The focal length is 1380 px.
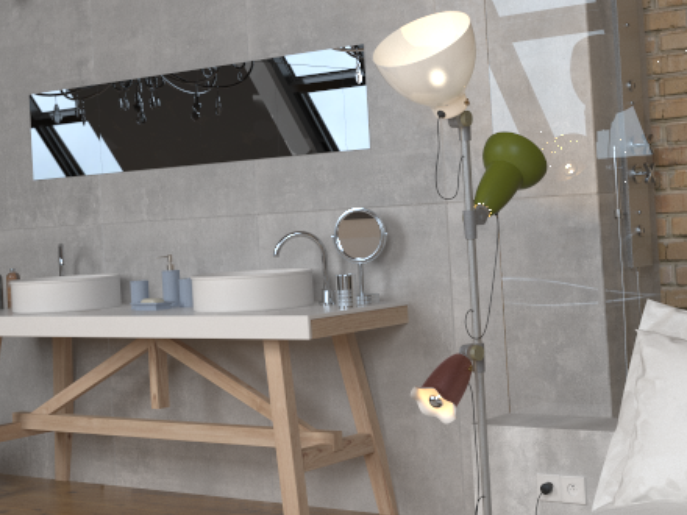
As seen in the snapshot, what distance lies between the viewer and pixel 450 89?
3385 mm

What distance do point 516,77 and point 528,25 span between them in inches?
5.8

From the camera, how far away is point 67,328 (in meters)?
5.15

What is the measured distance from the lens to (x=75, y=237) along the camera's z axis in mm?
5940

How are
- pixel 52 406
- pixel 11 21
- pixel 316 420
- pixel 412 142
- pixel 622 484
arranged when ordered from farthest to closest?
1. pixel 11 21
2. pixel 52 406
3. pixel 316 420
4. pixel 412 142
5. pixel 622 484

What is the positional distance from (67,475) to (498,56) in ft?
10.1

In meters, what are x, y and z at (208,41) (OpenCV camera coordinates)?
(-0.53, -0.85, 5.41)

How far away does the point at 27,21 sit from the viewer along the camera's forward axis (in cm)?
606

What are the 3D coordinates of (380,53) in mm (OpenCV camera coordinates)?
(93, -518, 3494)

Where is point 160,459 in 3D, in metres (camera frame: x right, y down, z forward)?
(-0.75, 0.82, 5.70)

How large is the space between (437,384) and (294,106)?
6.46ft

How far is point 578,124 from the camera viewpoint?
3.76 metres

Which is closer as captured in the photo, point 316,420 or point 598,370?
point 598,370

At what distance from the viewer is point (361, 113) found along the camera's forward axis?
4.97 meters

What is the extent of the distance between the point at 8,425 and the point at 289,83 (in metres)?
1.88

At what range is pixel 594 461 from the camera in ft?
11.7

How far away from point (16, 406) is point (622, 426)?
363 cm

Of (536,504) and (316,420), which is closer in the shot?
(536,504)

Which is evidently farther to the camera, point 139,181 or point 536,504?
point 139,181

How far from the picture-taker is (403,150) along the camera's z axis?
4879 millimetres

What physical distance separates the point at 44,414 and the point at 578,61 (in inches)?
116

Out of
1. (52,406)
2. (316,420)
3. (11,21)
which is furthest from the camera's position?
(11,21)

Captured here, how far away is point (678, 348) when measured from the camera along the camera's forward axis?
310 centimetres
